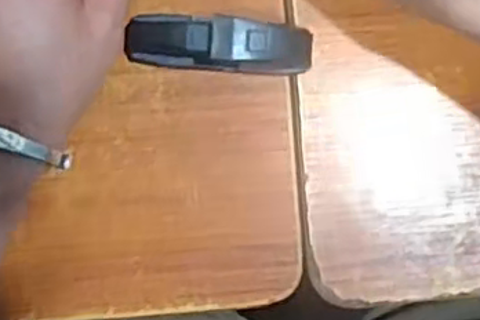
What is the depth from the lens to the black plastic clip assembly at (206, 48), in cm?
33.4
